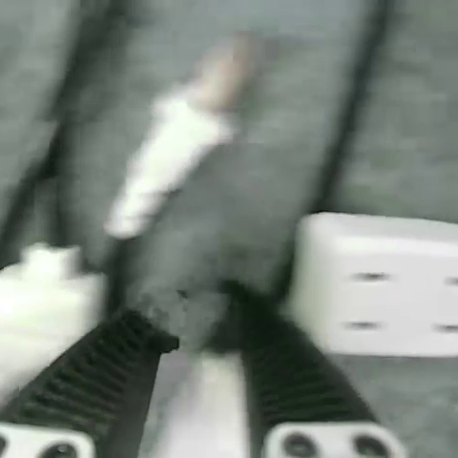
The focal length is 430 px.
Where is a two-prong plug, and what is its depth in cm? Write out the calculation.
Position in the image: (169, 157)
Opposite edges: (111, 204), (253, 56)
Size in pixels = √((253 − 111)² + (204 − 56)²) = 205 px
Physical size ≈ 4.9 cm
Distance = focal length × physical size / size in pixels = 430 × 4.9 / 205 = 10.3 cm
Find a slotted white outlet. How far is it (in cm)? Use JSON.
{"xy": [412, 287], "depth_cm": 9.1}
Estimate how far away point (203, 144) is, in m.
0.102
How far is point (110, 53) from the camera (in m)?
0.098
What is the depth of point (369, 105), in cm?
10.0
